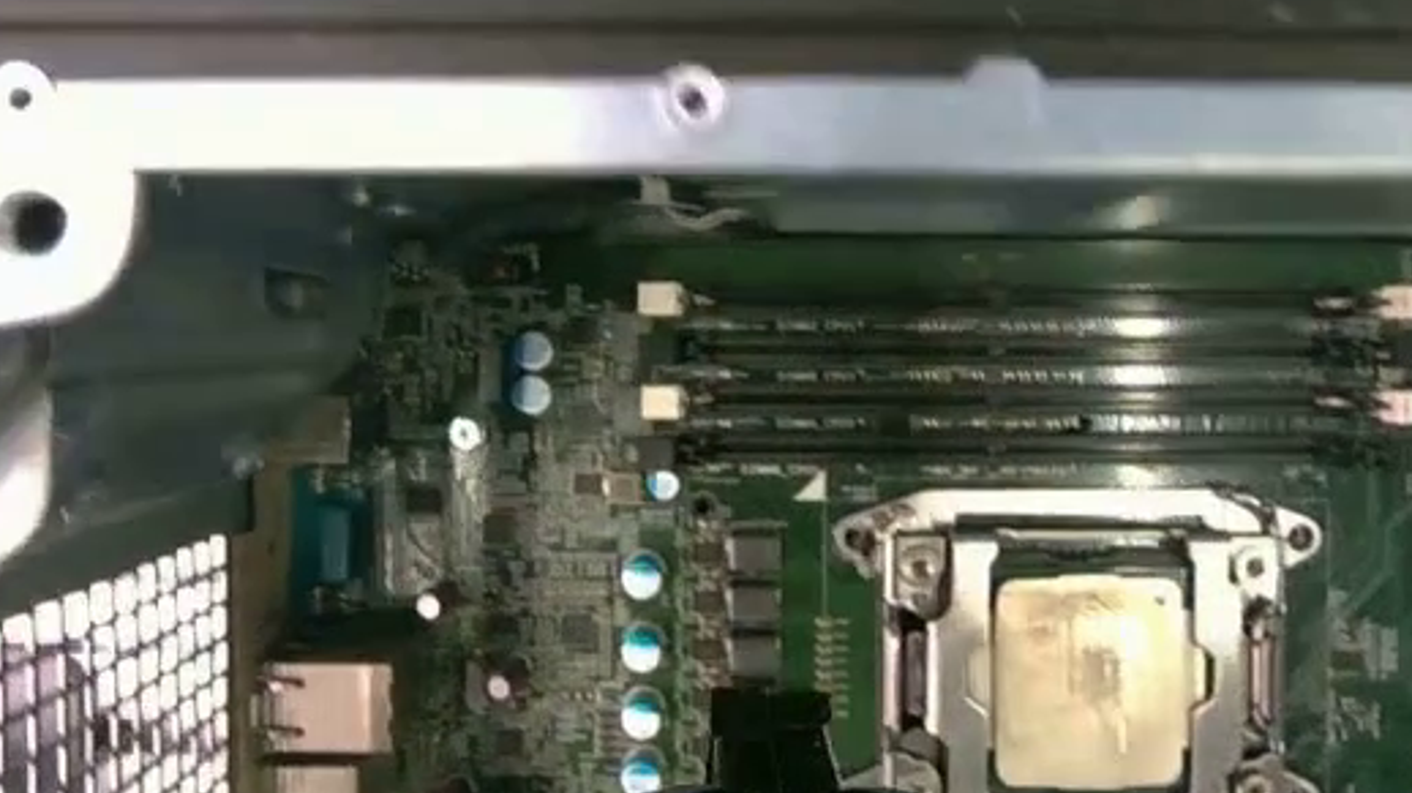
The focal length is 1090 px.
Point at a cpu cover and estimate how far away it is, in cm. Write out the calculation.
Position in the image: (1078, 538)
Opposite edges: (881, 670), (1282, 670)
Size in the image = 1282 - 881 = 401 px
Actual size ~ 8.2 cm
Distance = focal length * actual size / size in the image = 1090 * 8.2 / 401 = 22.3 cm
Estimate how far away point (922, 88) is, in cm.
7.9
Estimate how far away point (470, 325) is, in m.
0.228
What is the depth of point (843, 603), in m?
0.226
